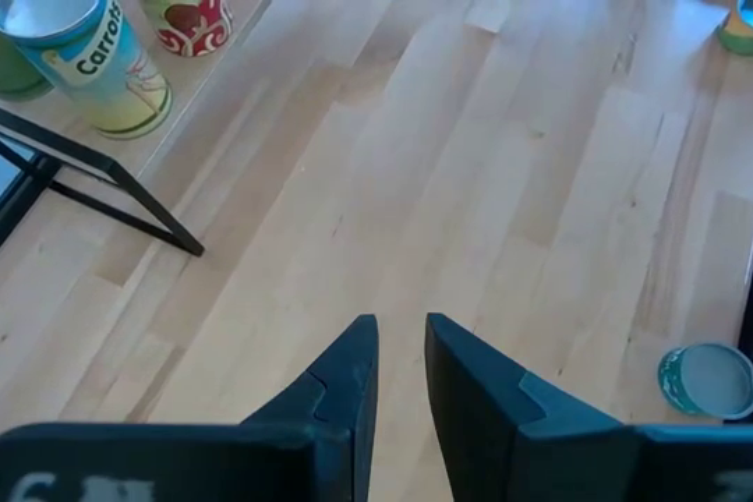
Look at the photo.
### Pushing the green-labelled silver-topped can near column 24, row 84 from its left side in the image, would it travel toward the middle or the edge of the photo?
The middle.

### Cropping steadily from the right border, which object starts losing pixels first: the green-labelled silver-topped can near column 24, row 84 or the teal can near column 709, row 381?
The teal can.

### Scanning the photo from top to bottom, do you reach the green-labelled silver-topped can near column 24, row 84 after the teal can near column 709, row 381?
No.

